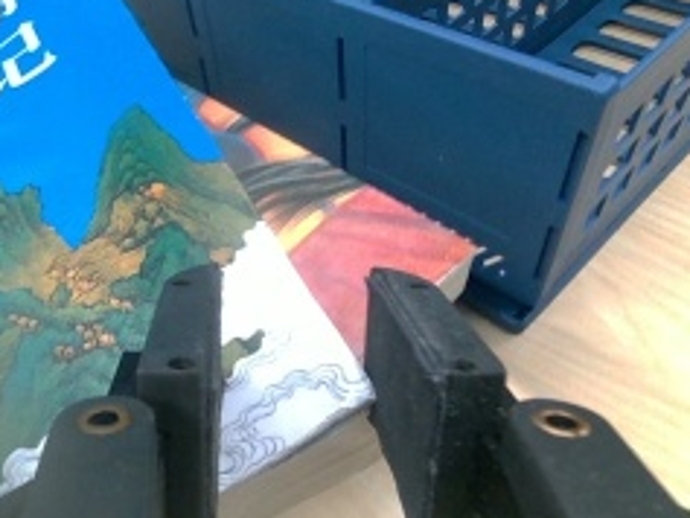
Question: Tell me the distance between point x=234, y=391 and point x=441, y=487. Answer in cm. Just the number.
Answer: 3.5

Question: Depth estimate for point x=336, y=312, please. Answer in cm. Just the number.
Answer: 15.2

Question: which of point x=441, y=397 and point x=499, y=27 does the camera see from farther away
Answer: point x=499, y=27

Question: So which is further, point x=254, y=56 or point x=173, y=85?
Answer: point x=254, y=56

